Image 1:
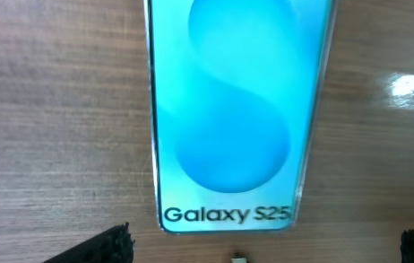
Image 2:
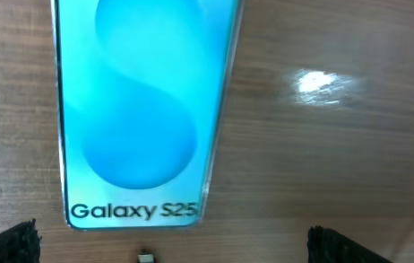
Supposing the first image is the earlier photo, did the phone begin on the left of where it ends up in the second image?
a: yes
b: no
b: no
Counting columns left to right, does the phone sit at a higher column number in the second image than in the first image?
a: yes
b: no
b: no
